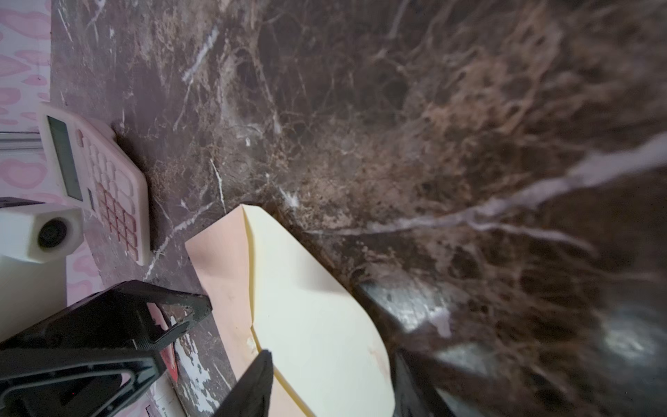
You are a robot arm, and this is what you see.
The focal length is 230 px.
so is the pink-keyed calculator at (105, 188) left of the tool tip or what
yes
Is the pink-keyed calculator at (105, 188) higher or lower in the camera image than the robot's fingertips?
higher
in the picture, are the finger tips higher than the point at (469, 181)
no
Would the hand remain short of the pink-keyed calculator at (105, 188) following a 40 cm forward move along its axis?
no
